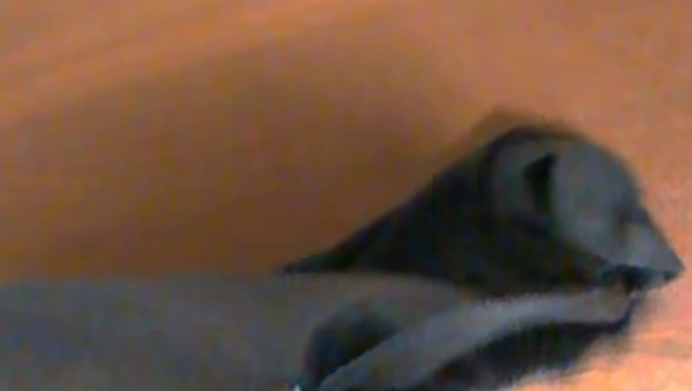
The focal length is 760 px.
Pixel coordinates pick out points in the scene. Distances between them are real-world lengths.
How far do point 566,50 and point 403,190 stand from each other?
143mm

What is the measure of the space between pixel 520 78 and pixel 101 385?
1.093ft

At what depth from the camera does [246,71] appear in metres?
0.556

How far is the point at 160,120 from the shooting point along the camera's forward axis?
1.859 feet

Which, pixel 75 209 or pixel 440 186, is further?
pixel 75 209

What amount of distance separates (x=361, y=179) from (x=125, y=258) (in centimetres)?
18.5

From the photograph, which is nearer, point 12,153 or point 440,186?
point 440,186

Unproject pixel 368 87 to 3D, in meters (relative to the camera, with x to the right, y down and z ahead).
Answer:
(0.015, -0.076, 0.532)

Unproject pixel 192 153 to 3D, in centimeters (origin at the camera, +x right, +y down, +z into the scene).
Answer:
(-11.4, -3.1, 55.6)

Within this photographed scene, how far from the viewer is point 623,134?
0.487 meters

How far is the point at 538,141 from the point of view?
48.8 cm

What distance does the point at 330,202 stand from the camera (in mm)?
526

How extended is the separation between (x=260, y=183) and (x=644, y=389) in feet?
0.913

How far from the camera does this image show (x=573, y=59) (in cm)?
50.1

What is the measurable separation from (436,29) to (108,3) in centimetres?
26.4

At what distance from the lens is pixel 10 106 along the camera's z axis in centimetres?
60.0

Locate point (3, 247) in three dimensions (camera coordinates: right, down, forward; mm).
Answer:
(-267, 40, 582)

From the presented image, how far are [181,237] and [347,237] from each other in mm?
124

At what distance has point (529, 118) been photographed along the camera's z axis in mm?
503

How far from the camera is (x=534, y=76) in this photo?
1.659 feet
